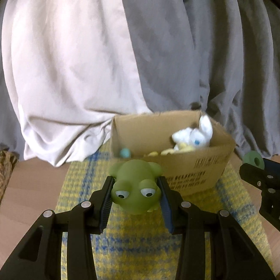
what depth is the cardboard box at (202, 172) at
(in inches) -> The cardboard box at (202, 172) sits about 9.1 inches away.
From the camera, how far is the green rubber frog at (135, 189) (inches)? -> 3.5 inches from the camera.
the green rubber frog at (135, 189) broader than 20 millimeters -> yep
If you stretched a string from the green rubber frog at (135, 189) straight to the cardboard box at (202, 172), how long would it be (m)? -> About 0.192 meters, straight-line.
